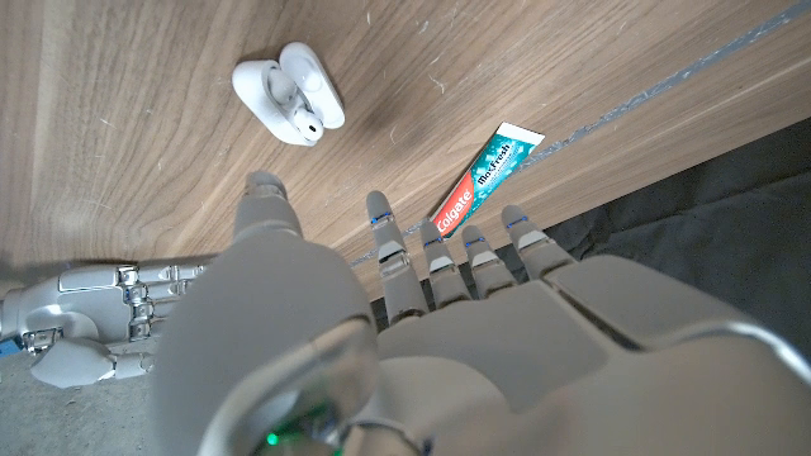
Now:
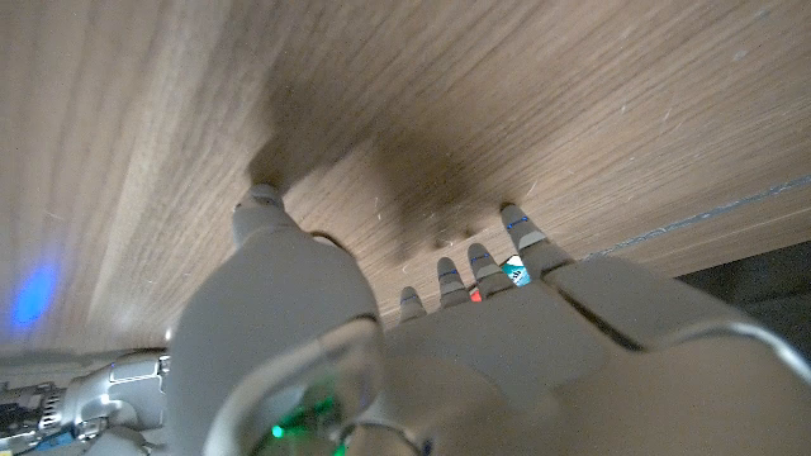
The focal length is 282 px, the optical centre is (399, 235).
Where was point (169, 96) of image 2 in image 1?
out of view
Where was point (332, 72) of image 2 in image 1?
out of view
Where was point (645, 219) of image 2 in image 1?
[632, 72]
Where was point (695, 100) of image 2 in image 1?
out of view
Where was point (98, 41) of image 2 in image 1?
out of view
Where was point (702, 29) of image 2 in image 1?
out of view
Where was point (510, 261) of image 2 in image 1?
[499, 129]
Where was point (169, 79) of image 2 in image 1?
out of view
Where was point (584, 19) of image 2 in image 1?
out of view
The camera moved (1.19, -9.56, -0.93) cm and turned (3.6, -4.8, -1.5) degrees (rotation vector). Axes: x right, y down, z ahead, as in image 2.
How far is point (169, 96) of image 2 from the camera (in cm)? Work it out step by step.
In image 1: out of view, so can't triangulate
Depth by eye ≈ 9.7 cm
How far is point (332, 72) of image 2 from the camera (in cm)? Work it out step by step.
In image 1: out of view, so can't triangulate
Depth by eye ≈ 9.8 cm
